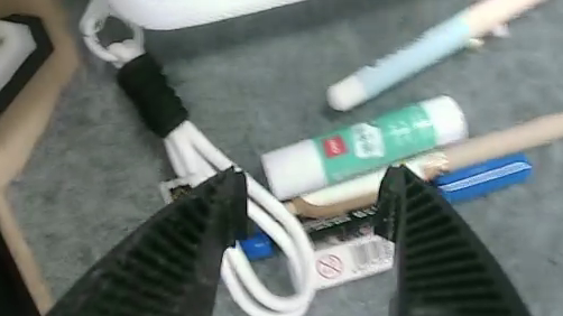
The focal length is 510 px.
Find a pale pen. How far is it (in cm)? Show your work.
Position in the image: (469, 28)
Edge pixels: (475, 5), (491, 33)
Apparent span = sqrt((491 - 475)^2 + (33 - 5)^2) = 32 px
Physical span ≈ 1.4 cm
Distance = focal length * physical span / apparent span = 510 * 1.4 / 32 = 22.3 cm
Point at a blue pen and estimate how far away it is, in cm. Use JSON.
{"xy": [486, 177], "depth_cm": 21.3}
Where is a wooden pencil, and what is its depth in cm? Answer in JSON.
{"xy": [514, 132], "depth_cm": 21.9}
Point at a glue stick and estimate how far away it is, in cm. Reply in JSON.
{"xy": [368, 148], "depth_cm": 20.5}
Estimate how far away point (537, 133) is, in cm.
21.9
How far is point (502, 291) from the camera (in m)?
0.087
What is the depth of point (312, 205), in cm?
20.8
